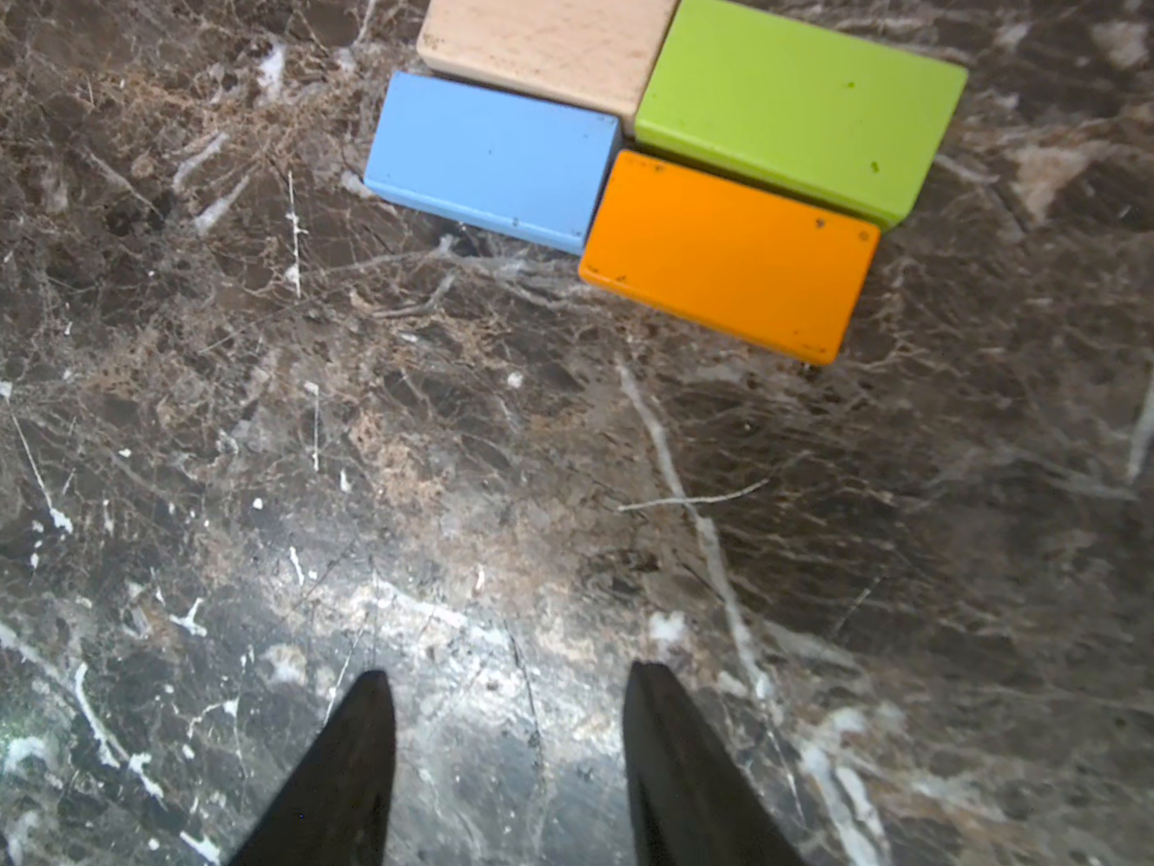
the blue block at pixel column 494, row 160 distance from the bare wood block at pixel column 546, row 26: 3.2cm
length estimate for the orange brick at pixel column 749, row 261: 5.7cm
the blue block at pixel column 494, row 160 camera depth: 14.2cm
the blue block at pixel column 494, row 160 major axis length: 6.0cm
